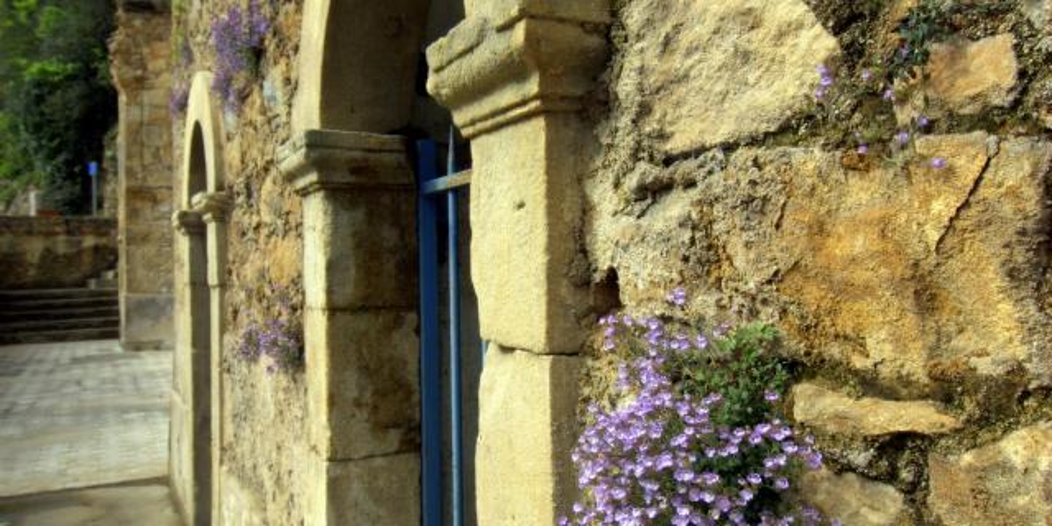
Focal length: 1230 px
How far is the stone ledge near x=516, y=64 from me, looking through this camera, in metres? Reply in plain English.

From the lens, the stone ledge near x=516, y=64 is about 2.094 metres away.

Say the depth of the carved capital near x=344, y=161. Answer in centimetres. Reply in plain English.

From the viewpoint of this photo, the carved capital near x=344, y=161 is 333.1 centimetres away.

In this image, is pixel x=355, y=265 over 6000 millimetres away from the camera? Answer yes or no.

no

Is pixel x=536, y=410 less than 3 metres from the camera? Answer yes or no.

yes

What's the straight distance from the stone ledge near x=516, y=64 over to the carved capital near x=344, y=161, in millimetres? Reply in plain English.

The vector from the stone ledge near x=516, y=64 to the carved capital near x=344, y=161 has a length of 1326 millimetres.

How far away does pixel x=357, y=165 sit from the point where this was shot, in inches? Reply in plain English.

From the viewpoint of this photo, pixel x=357, y=165 is 132.8 inches away.

